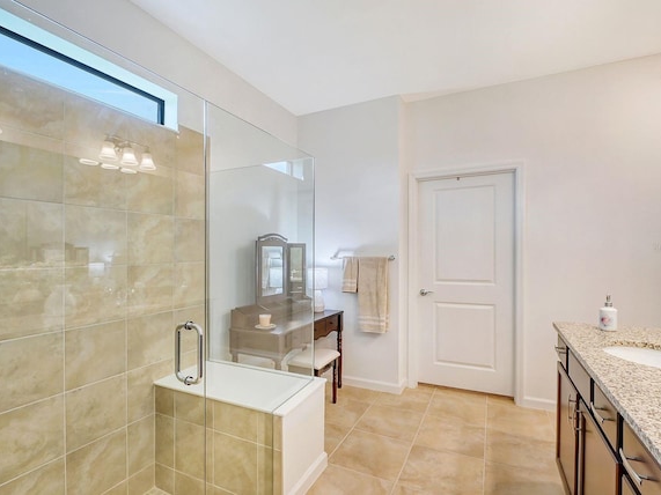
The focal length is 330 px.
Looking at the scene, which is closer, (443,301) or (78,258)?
(78,258)

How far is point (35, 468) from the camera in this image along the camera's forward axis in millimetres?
1446

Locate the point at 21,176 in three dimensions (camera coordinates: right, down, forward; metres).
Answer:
(-1.32, -0.31, 1.42)

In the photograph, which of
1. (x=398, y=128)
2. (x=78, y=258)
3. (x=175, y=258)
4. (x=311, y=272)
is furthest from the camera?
(x=398, y=128)

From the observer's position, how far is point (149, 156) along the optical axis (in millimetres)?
1963

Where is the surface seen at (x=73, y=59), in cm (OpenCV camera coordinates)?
(-133, -98, 172)

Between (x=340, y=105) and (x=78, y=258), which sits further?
(x=340, y=105)

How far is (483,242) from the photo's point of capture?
301 centimetres

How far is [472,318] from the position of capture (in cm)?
305

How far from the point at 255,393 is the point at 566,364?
5.28ft

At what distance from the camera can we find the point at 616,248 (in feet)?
8.35

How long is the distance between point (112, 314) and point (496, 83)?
3.32 meters

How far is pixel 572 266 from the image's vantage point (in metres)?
2.67

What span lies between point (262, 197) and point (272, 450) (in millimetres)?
1521

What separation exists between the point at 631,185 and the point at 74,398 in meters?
3.77

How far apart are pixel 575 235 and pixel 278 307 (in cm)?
238

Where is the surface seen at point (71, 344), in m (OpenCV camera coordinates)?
(-1.25, 0.46, 1.59)

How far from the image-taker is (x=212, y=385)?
192cm

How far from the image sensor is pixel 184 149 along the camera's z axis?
2145 millimetres

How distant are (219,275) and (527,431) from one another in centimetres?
242

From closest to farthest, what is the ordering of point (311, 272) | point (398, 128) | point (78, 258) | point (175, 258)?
point (78, 258) → point (175, 258) → point (311, 272) → point (398, 128)

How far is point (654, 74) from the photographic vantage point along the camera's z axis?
2.46 meters
